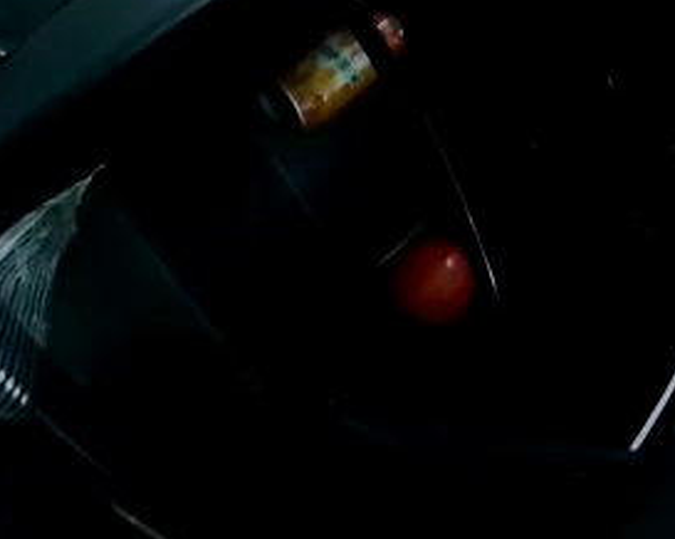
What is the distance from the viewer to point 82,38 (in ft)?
0.12

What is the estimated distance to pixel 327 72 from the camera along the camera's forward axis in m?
0.24

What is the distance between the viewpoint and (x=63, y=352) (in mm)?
304

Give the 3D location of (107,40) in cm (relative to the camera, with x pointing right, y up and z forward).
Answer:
(-3.0, 3.3, 3.9)

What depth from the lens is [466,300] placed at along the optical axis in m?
0.36

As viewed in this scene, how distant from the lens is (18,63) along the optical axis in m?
0.03

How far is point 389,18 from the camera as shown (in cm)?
25.6

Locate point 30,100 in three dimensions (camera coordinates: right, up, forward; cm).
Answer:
(-4.1, 2.3, 3.6)

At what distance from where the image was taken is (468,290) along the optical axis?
14.03 inches

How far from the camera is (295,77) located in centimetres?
23.2

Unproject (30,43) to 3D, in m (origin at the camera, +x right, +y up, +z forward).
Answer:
(-0.039, 0.031, 0.033)

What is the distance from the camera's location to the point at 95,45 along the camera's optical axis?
38mm
